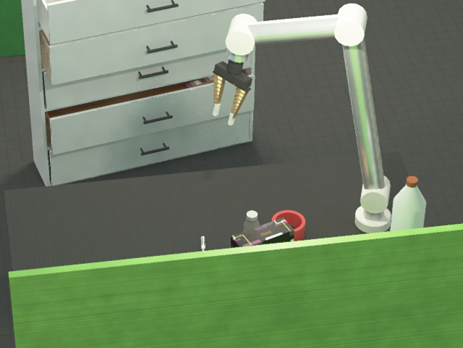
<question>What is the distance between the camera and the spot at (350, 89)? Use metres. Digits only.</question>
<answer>4.27</answer>
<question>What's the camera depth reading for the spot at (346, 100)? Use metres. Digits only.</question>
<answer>6.13</answer>
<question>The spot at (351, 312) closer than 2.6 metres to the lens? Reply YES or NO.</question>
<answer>NO.</answer>
